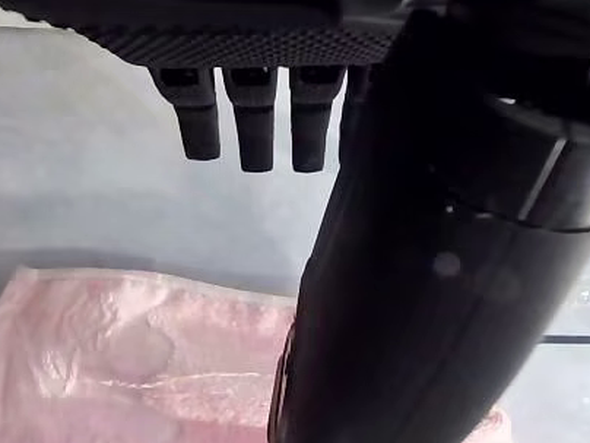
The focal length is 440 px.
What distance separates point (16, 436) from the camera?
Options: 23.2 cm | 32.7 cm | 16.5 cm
23.2 cm
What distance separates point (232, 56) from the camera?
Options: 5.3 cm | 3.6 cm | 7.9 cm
7.9 cm
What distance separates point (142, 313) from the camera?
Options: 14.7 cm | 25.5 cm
25.5 cm
